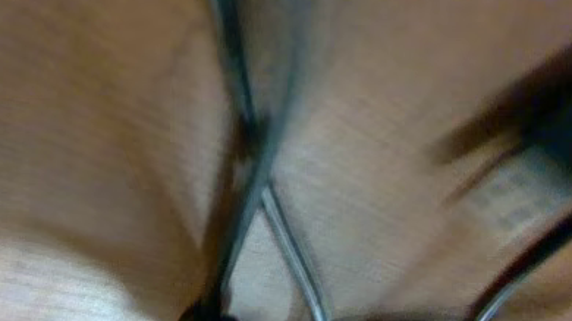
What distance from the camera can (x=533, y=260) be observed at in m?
0.127

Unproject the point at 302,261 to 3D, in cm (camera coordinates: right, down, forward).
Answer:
(0.3, 2.0, 9.5)

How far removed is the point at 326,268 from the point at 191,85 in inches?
2.06

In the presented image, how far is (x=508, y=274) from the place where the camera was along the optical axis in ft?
0.416

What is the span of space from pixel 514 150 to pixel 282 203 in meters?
0.047

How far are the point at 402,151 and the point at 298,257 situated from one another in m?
0.028

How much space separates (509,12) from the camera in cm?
7.6

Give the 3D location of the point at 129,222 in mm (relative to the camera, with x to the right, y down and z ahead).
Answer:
(-25, 10, 73)

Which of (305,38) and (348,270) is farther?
(348,270)

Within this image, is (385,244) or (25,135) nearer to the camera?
(25,135)

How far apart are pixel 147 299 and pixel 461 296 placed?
0.264ft

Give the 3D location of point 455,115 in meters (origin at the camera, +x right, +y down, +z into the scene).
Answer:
(0.028, -0.008, 0.086)

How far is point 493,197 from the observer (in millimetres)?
104

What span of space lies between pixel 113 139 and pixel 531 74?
6.9 centimetres

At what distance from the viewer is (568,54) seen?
0.284 ft

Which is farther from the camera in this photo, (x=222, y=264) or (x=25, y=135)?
(x=222, y=264)

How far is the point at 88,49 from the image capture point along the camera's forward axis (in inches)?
2.18

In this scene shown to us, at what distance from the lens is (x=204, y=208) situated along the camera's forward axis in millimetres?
78

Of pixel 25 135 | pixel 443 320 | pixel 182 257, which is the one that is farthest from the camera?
pixel 443 320

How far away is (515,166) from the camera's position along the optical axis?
0.328 ft

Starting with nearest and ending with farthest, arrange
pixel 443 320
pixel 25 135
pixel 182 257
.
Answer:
pixel 25 135, pixel 182 257, pixel 443 320

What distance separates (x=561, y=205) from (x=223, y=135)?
0.084 metres

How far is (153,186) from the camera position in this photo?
71 mm
